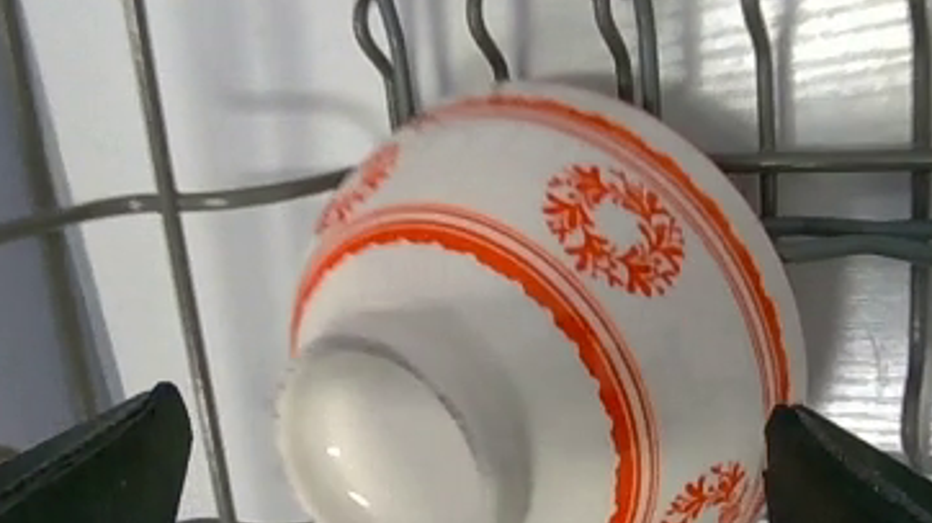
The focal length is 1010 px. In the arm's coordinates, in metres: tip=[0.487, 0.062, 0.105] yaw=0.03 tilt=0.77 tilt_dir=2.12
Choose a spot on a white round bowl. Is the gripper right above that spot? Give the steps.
White round bowl: pixel (531, 354)
Spot straight below the gripper: (541, 380)
Error right in the picture ~ -0.003 m
Error up in the picture ~ 0.005 m
Picture right, in the arm's axes = (cos(yaw), sin(yaw)) = (cos(0.03), sin(0.03)) = (1.000, 0.030)
Picture up, in the arm's axes = (-sin(yaw), cos(yaw)) = (-0.030, 1.000)
Move = error right * picture right + error up * picture up = -0.003 * (1.000, 0.030) + 0.005 * (-0.030, 1.000) = (-0.003, 0.005) m
Goal = tip + move = (0.487, 0.062) + (-0.003, 0.005) = (0.484, 0.067) m
Distance to move = sqrt((-0.003)**2 + 0.005**2) = 0.006 m
Lined up (within 0.02 m)? 0.006 < 0.02, so yes
